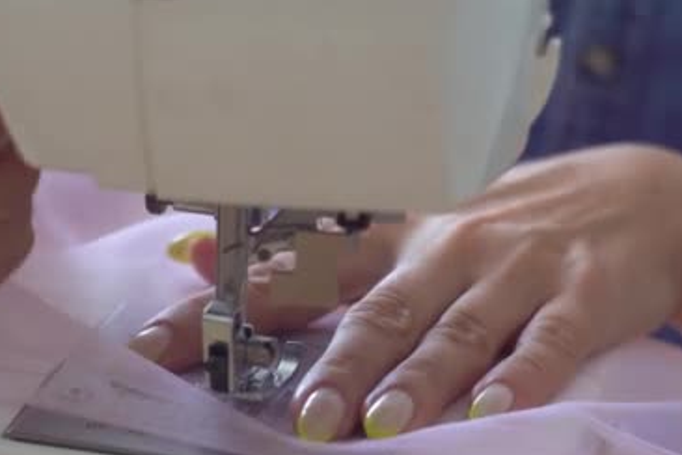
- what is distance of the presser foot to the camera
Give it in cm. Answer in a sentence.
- The presser foot is at a depth of 56.9 cm.
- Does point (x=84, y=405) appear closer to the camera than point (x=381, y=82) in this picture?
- no
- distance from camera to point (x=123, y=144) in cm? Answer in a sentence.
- The distance from the camera to point (x=123, y=144) comes out to 50.0 cm.
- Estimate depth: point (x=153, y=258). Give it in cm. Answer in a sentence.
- The depth of point (x=153, y=258) is 65.7 cm.
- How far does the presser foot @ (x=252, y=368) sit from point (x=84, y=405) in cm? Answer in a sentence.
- Taking depth into account, point (x=84, y=405) and the presser foot @ (x=252, y=368) are 4.7 cm apart.
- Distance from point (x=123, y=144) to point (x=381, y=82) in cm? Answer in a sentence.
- Measured in 3D, the distance from point (x=381, y=82) to point (x=123, y=144) is 6.3 cm.
